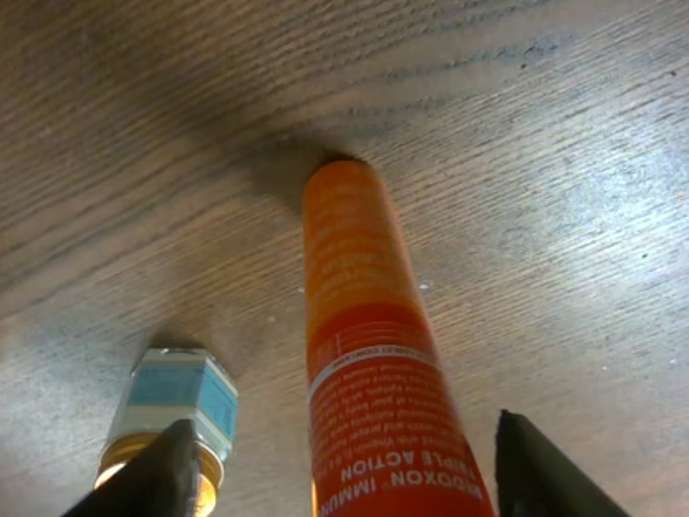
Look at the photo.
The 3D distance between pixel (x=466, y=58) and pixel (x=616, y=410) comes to 17.5 centimetres.
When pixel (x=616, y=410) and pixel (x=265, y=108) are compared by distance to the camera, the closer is pixel (x=265, y=108).
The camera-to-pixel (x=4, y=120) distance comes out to 15.3 centimetres.
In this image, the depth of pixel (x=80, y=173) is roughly 16.3 centimetres.
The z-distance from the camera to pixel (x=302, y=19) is 14.5 centimetres.
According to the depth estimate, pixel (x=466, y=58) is 15.4 centimetres from the camera.
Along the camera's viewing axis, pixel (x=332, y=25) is 14.7 centimetres out.
